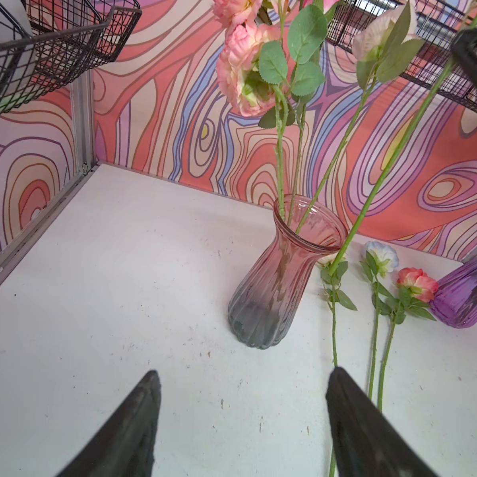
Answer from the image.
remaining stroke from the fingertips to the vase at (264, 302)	23cm
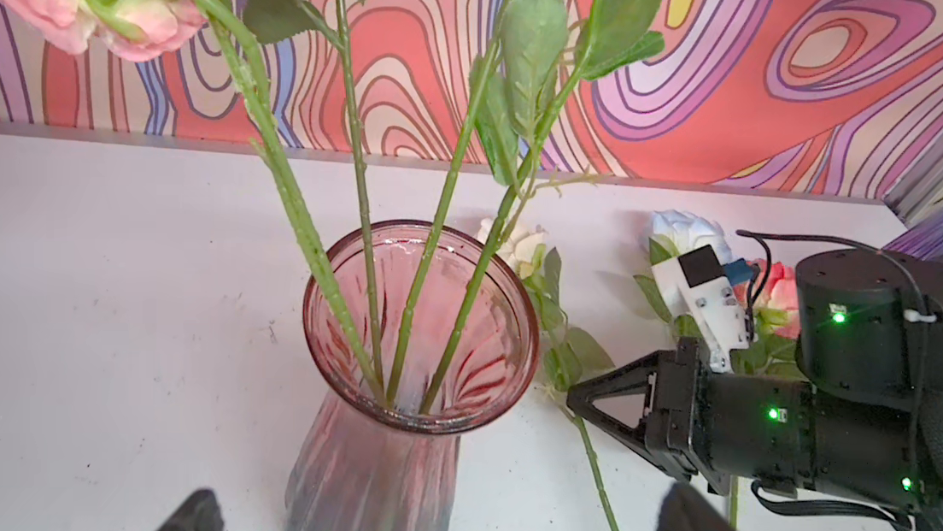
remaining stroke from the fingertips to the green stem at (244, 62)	12cm
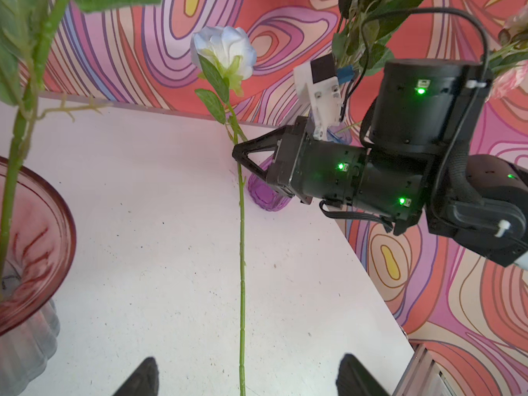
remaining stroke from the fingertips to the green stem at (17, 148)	7cm
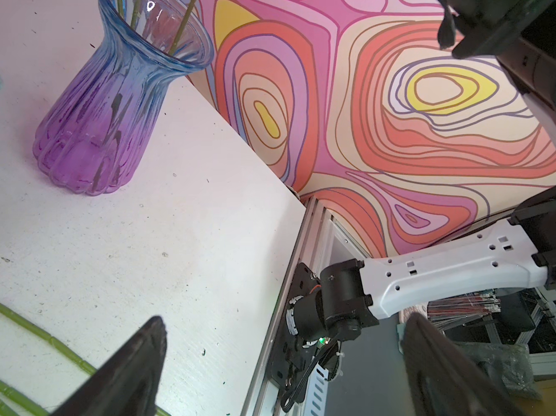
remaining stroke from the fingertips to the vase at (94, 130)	21cm
